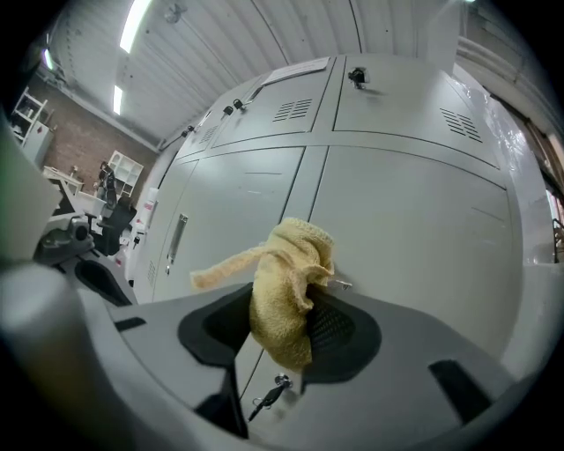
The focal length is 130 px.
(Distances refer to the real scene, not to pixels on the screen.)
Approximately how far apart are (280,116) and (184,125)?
339.5 centimetres

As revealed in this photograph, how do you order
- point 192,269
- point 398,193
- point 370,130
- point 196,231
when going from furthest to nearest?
point 196,231, point 192,269, point 370,130, point 398,193

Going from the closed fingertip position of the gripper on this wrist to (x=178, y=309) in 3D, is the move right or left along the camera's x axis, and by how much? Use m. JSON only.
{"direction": "left", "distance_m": 0.040}

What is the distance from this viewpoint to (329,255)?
3.56 inches

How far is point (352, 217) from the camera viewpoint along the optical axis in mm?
117

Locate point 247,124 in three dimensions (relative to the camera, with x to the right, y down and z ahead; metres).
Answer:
(-0.078, -0.218, 0.252)

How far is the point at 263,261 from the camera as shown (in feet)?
0.309

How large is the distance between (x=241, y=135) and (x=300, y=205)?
220mm

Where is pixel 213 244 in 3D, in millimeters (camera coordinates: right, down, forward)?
(-102, 33, 183)

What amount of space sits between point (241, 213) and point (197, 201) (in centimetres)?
13.3

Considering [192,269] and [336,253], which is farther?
[192,269]

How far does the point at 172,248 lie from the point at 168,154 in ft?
13.512

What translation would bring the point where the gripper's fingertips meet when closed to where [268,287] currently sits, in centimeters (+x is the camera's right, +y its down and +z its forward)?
(-0.2, -1.1, -2.6)

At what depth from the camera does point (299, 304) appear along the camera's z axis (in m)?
0.079

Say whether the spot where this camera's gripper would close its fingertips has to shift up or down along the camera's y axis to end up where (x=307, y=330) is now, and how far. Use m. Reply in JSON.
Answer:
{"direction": "down", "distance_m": 0.029}

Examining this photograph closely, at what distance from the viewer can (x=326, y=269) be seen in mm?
92

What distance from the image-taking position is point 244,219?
17.0 cm

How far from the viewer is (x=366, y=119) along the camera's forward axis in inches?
5.45

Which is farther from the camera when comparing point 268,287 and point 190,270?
point 190,270

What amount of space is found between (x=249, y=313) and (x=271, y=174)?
0.519 feet

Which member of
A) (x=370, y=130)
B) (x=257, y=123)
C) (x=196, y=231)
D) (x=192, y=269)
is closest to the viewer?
(x=370, y=130)

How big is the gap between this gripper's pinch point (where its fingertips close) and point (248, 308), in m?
0.030

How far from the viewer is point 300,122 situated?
0.605ft

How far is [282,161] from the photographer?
173 millimetres

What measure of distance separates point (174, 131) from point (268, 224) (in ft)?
13.334

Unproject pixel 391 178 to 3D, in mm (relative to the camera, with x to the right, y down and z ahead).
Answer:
(111, -45, 109)

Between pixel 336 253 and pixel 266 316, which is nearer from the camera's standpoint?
pixel 266 316
